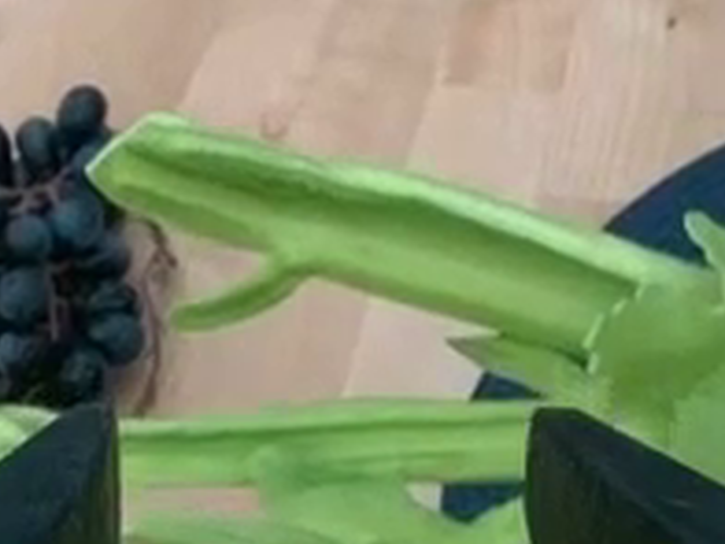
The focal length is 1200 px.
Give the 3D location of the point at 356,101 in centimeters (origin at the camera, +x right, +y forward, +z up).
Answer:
(-0.4, 44.9, 6.3)

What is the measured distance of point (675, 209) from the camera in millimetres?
398

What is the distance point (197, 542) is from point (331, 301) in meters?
0.218

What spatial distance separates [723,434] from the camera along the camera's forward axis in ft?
0.631

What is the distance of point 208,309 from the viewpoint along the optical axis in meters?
0.194

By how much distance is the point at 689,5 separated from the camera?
0.461 metres

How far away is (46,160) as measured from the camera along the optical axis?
40.3cm

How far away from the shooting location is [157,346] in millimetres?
383

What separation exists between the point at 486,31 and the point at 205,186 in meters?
0.303

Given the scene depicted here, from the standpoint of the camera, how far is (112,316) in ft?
1.214

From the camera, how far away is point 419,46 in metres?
0.465

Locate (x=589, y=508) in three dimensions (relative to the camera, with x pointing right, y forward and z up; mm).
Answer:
(17, 94, -18)

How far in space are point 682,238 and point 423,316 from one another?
0.084m

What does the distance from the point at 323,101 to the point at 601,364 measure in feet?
0.925

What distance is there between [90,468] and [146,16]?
42.9 cm

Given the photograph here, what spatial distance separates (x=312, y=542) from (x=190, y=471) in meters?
0.022

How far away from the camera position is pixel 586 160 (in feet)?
1.371

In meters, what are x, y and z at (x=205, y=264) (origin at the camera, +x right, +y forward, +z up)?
(-0.055, 0.405, 0.003)
